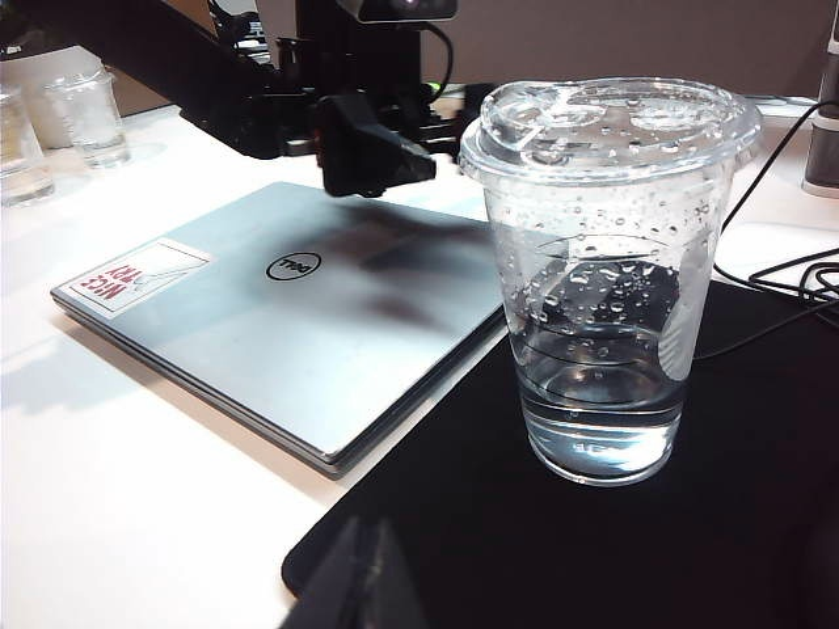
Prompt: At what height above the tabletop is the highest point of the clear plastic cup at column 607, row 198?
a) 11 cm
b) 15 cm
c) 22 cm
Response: b)

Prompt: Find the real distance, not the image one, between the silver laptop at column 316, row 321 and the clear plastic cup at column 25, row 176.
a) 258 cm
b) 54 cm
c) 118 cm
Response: b)

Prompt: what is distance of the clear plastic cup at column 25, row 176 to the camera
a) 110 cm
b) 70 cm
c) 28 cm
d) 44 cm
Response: b)

